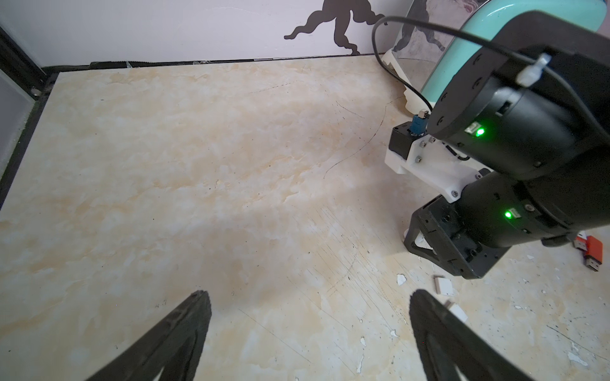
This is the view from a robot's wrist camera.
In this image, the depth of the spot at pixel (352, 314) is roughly 0.234m.
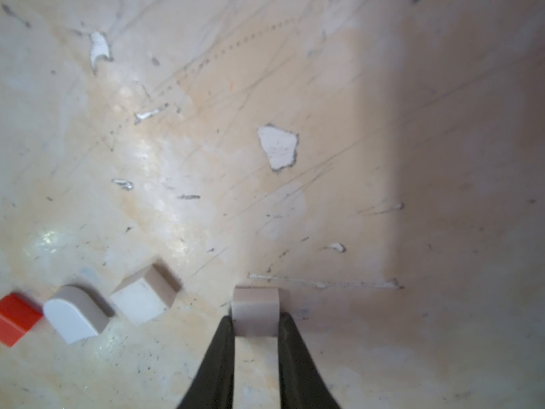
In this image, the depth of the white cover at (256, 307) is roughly 0.087m.
